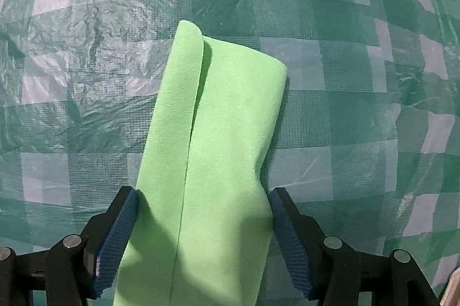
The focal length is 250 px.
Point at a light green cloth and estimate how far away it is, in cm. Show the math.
Location: (194, 258)
Edge pixels: (139, 173), (267, 200)
Apparent size = √((267 − 139)² + (200 − 173)²) = 131 px
True size ≈ 6.2 cm
Depth = focal length × true size ÷ apparent size = 250 × 6.2 ÷ 131 = 11.8 cm
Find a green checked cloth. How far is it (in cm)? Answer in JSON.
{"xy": [43, 49], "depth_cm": 12.6}
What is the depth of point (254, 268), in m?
0.111
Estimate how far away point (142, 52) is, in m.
0.126
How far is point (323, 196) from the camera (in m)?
0.122
